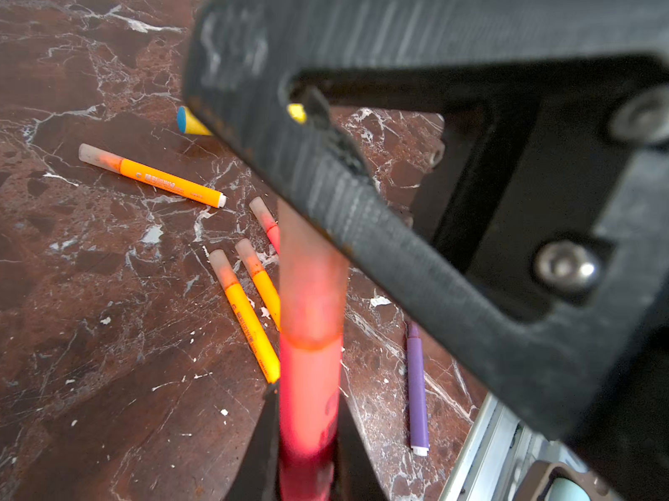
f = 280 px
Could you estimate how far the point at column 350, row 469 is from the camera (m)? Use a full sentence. The camera's distance to the point at column 350, row 469 comes out to 0.067 metres.
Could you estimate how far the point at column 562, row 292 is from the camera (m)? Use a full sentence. The camera's distance to the point at column 562, row 292 comes out to 0.046 metres.
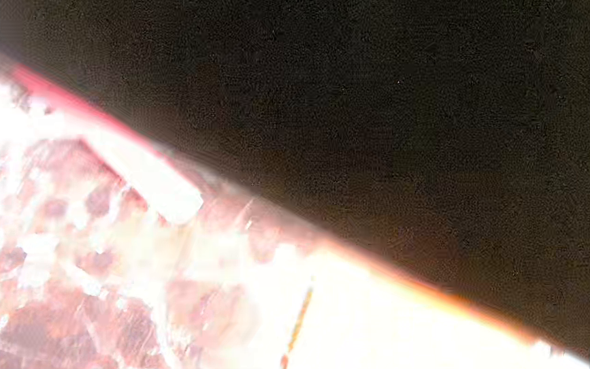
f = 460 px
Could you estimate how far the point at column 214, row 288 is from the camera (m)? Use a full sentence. The camera's distance to the point at column 214, row 288 comes out to 0.224 metres.
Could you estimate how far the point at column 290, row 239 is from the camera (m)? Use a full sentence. The camera's distance to the point at column 290, row 239 comes out to 0.240 metres.
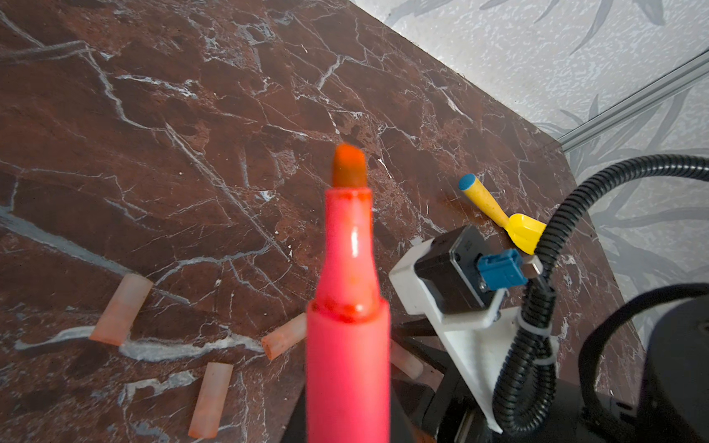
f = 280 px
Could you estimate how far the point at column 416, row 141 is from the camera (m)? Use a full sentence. The camera's distance to the point at column 416, row 141 comes out to 0.399 metres.
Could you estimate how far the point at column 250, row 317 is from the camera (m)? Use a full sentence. The camera's distance to the point at column 250, row 317 comes out to 0.202 metres.
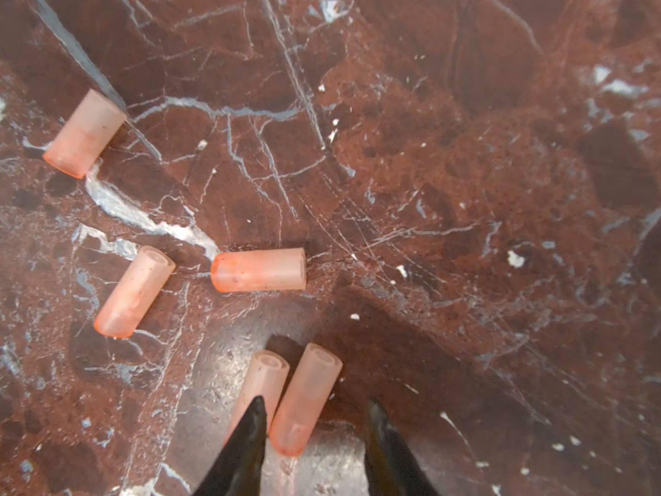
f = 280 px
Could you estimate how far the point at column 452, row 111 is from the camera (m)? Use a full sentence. The camera's distance to the point at column 452, row 111 comes out to 0.118 metres.
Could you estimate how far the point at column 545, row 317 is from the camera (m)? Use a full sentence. The camera's distance to the point at column 545, row 317 comes out to 0.111 metres.
